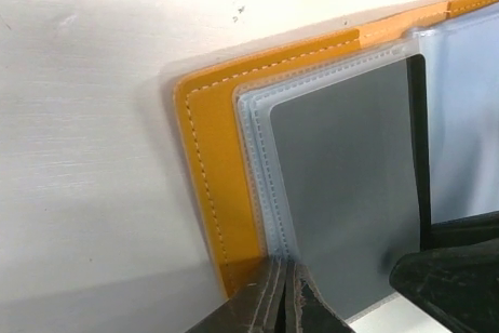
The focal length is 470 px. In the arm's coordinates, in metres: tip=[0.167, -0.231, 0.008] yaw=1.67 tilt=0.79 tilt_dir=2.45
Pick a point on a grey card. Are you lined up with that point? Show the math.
Grey card: at (340, 125)
Spot straight below the gripper: (276, 262)
Offset right in the image ≈ 0.019 m
Offset up in the image ≈ 0.043 m
Image right, in the arm's axes = (cos(yaw), sin(yaw)) = (cos(1.67), sin(1.67)) = (-0.099, 0.995)
Image up, in the arm's axes = (-sin(yaw), cos(yaw)) = (-0.995, -0.099)
Move = offset right * image right + offset up * image up = 0.019 * (-0.099, 0.995) + 0.043 * (-0.995, -0.099) = (-0.045, 0.015) m
New position = tip + move = (0.167, -0.231) + (-0.045, 0.015) = (0.122, -0.216) m
Distance to move = sqrt((-0.045)^2 + 0.015^2) = 0.047 m
Lined up (within 0.02 m)? 0.047 >= 0.02, so no
